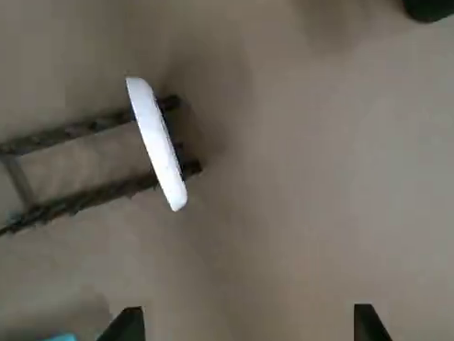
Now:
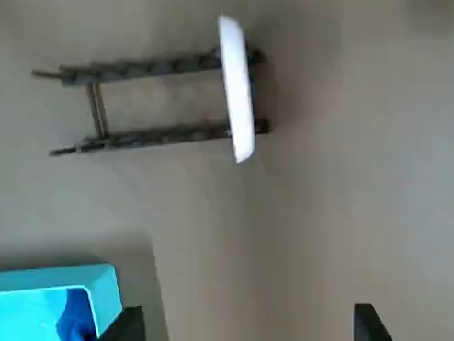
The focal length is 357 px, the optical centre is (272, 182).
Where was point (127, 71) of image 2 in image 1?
[43, 140]
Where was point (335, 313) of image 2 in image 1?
[302, 325]
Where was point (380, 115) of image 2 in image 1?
[302, 134]
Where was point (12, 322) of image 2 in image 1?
out of view
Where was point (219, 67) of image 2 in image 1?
[135, 120]
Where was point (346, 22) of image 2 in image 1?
[252, 55]
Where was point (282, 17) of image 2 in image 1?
[190, 61]
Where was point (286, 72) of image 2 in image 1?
[205, 111]
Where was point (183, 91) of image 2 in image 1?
[107, 148]
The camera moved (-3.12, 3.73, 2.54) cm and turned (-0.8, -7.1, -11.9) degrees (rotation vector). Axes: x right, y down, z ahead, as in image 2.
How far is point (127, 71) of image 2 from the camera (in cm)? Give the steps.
Match in image 1: (43, 140)
Lens distortion: small
Corrected for the turn = (43, 140) rotated by (0.8, 7.1, 11.9) degrees = (113, 99)
Parallax in y = 99 − 71 = 28 px
Pixels from centre = 99 − 182 = -83 px
Depth = (focal length × move down − pixels from centre × move ahead) / parallax = (357 × 3.73 − (-83) × 2.54) / 28 = (1331.61 − (-210.82)) / 28 = 1542.43 / 28 = 55.1 cm
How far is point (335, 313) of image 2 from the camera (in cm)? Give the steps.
Match in image 1: (302, 325)
Lens distortion: small
Corrected for the turn = (302, 325) rotated by (0.8, 7.1, 11.9) degrees = (316, 329)
Parallax in x = 316 − 335 = -19 px
Pixels from centre = 316 − 272 = 44 px
Depth = (focal length × move right − pixels from centre × move ahead) / parallax = (357 × (-3.12) − 44 × 2.54) / (-19) = (-1113.84 − 111.76) / (-19) = -1225.6 / (-19) = 64.5 cm
